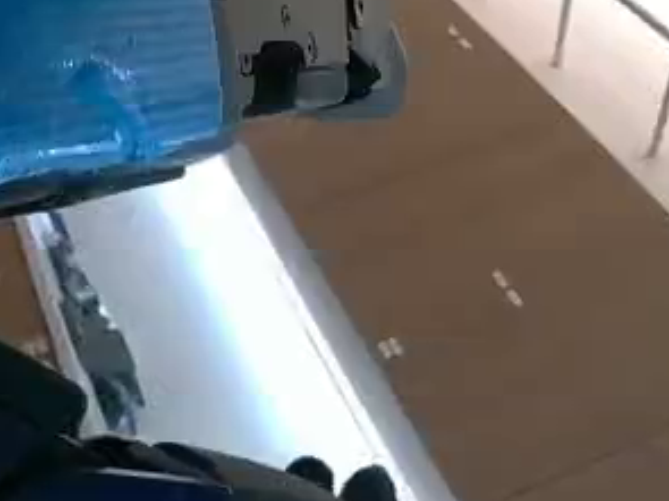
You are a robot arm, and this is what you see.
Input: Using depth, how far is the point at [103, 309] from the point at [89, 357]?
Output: 0.21 m
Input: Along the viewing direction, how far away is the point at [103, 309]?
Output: 2.57 m
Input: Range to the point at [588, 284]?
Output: 2.30 m
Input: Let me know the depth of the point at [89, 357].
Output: 2.40 m
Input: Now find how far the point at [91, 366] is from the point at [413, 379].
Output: 0.89 m
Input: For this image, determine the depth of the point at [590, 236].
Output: 2.41 m
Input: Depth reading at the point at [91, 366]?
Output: 2.39 m
